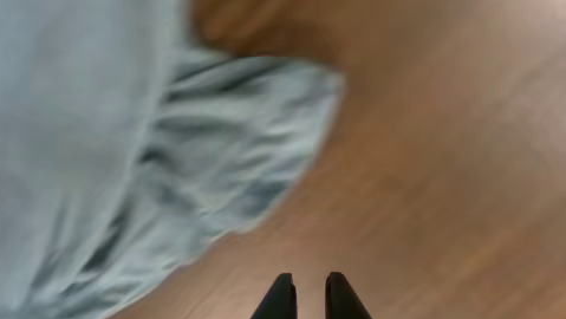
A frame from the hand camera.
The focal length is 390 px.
How far does the spot at pixel (177, 282) lie from the point of view of this shot in cm? 21.4
How far does the spot at pixel (398, 83) lie from the point of view of this shot in cm? 18.0
How far does the spot at pixel (149, 181) lie from the point of view of this shot in cm? 19.5
How far does the spot at pixel (531, 112) lie from the point of view of this shot in cm? 18.5
